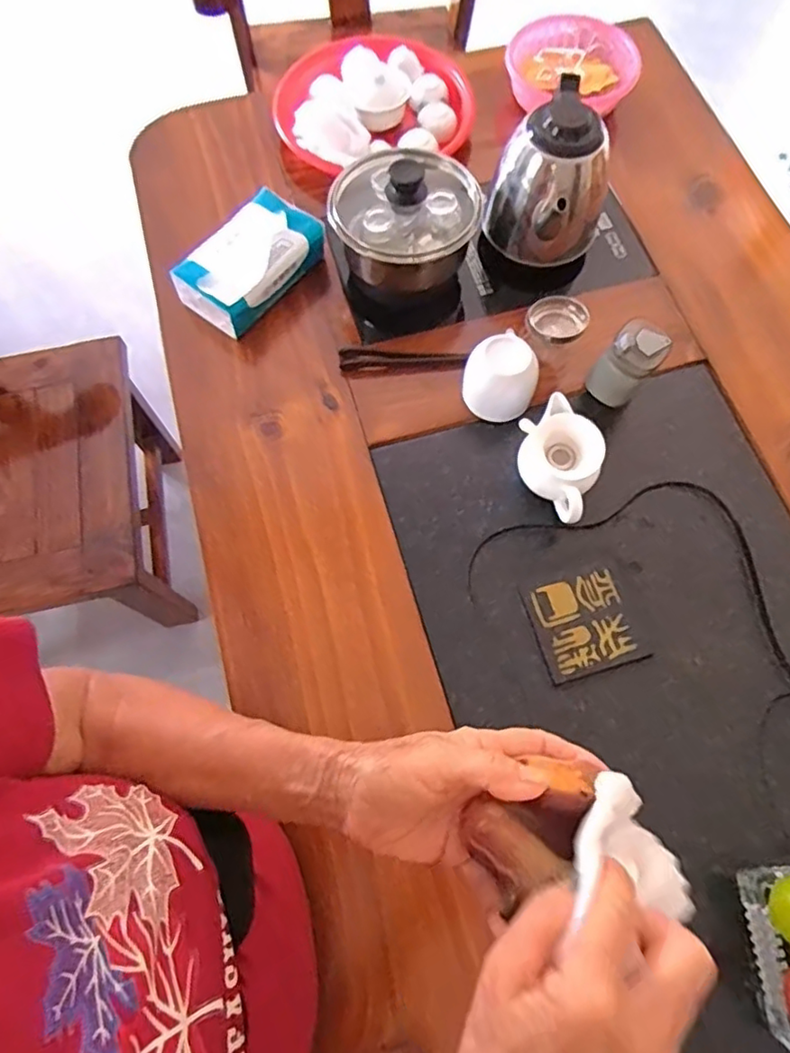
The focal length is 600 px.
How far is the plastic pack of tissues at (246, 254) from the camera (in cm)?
69.4
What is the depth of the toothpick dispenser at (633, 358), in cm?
62.6
